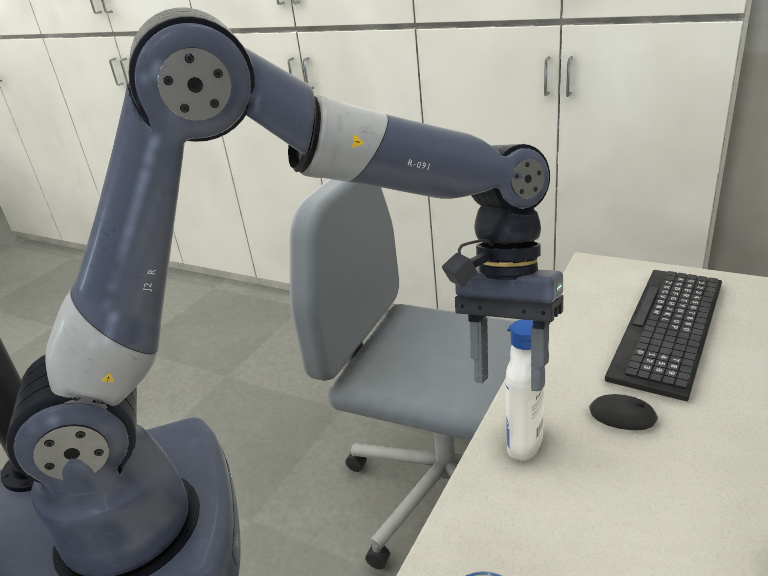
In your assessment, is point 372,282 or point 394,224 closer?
point 372,282

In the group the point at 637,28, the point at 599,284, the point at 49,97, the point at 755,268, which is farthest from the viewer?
the point at 49,97

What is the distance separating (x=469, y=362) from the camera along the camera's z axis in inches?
60.85

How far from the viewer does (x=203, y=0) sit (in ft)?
7.63

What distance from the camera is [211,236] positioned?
2952 mm

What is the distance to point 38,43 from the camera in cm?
285.2

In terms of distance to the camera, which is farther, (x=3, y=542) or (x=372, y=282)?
(x=372, y=282)

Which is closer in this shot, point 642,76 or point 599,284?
point 599,284

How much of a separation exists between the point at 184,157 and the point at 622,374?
2.23m

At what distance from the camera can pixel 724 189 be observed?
226.4 cm

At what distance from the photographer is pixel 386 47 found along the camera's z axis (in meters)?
2.08

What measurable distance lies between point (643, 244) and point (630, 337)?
3.127 feet

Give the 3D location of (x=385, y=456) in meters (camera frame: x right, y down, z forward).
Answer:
(0.004, 0.478, 1.844)

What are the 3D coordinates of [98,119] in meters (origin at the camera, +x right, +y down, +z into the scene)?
(-1.281, -0.756, 2.916)

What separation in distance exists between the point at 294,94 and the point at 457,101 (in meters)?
1.59

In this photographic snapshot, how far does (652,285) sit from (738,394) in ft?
1.05

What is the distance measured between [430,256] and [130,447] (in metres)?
1.84

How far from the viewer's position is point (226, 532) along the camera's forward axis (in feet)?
2.42

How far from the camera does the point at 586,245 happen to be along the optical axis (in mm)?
2100

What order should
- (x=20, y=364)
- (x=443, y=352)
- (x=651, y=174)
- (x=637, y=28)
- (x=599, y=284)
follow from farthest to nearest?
(x=20, y=364)
(x=651, y=174)
(x=637, y=28)
(x=443, y=352)
(x=599, y=284)

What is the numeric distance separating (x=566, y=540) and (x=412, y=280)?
1.73 m

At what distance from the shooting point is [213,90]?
0.52 m

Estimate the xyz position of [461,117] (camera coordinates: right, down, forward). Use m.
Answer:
(0.248, -0.546, 2.082)
